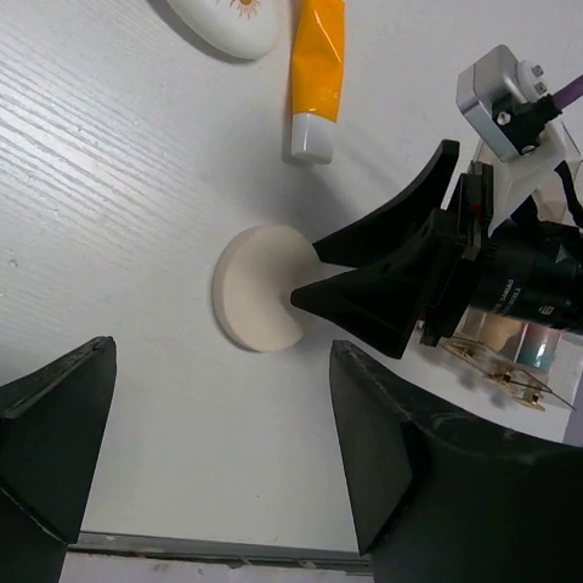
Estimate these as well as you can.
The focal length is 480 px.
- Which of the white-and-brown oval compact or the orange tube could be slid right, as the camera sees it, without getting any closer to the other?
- the orange tube
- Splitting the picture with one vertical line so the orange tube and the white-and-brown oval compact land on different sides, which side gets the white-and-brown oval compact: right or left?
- left
